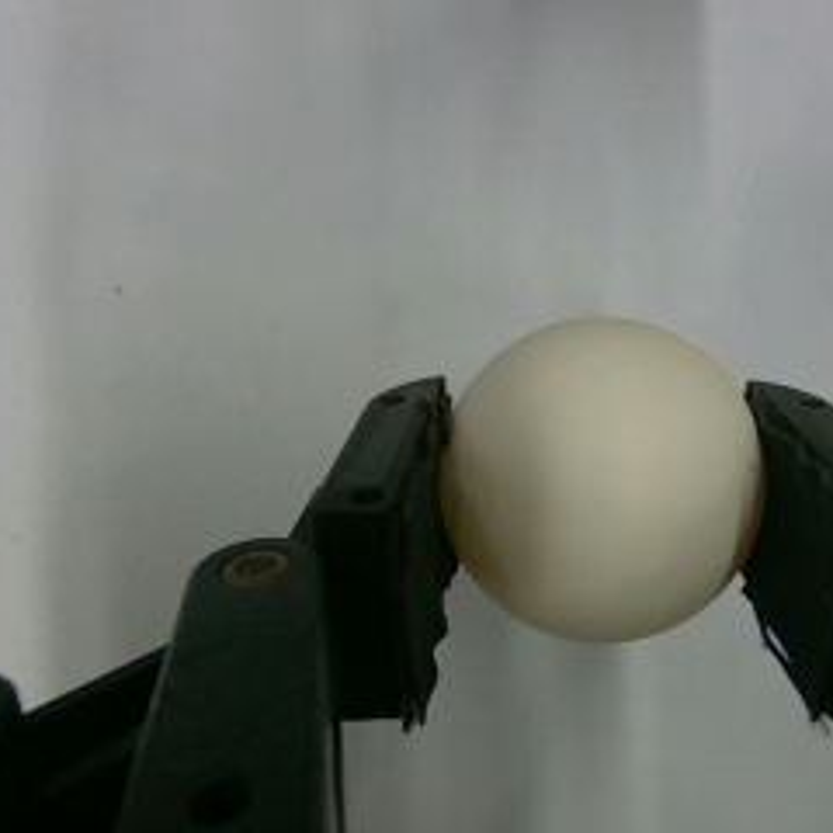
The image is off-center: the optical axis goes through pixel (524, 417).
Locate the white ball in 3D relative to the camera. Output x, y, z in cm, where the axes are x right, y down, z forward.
(0.7, 0.6, 7.3)
